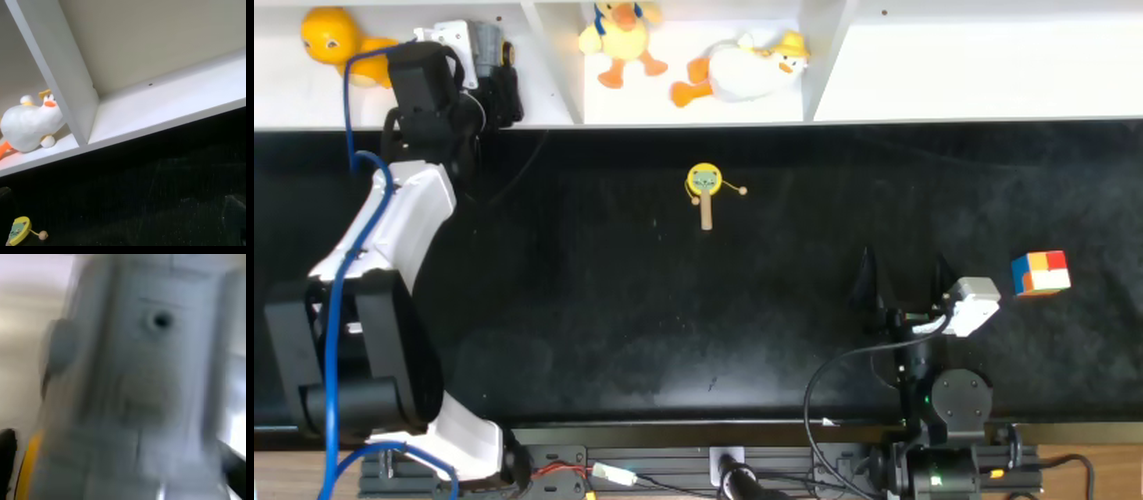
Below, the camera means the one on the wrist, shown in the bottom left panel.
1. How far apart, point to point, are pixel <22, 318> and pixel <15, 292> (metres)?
Approx. 0.040 m
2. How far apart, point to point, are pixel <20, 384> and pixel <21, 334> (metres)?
Approx. 0.058 m
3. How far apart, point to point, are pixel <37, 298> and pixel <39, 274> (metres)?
Approx. 0.038 m
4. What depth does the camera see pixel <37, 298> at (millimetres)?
Approx. 244 mm
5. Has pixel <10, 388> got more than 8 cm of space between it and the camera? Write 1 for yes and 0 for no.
1
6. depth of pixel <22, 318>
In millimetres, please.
Approx. 229 mm
